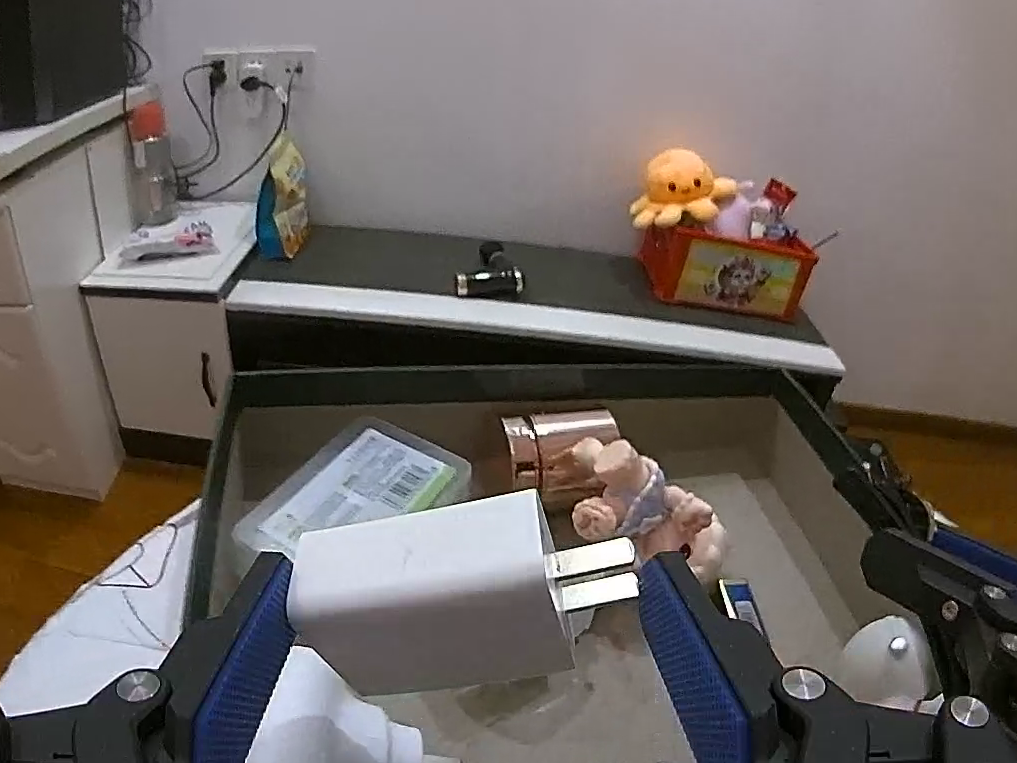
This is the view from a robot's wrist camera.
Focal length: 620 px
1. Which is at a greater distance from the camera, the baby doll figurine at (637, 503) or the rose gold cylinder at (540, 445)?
the rose gold cylinder
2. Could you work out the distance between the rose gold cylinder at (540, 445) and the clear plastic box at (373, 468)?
roughly 2.7 inches
